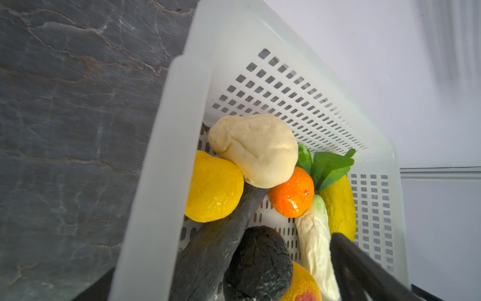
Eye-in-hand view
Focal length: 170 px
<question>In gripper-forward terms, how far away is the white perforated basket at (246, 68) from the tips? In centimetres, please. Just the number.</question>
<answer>7.7</answer>
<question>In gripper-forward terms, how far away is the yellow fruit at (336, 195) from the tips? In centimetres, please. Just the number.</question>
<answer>10.7</answer>
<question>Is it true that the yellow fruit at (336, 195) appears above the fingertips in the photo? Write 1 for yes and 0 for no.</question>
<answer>1</answer>
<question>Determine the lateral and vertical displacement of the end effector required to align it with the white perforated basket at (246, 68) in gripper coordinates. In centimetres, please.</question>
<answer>0.4 to the right, 8.1 up</answer>
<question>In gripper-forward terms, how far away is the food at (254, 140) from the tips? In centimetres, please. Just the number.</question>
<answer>5.7</answer>
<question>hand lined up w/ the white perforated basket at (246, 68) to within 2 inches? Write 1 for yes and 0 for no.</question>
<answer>0</answer>
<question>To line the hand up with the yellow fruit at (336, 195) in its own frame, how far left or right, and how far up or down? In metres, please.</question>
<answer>0.122 to the right, 0.061 down</answer>
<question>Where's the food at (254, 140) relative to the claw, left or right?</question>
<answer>right</answer>
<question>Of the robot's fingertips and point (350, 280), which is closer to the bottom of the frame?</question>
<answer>point (350, 280)</answer>
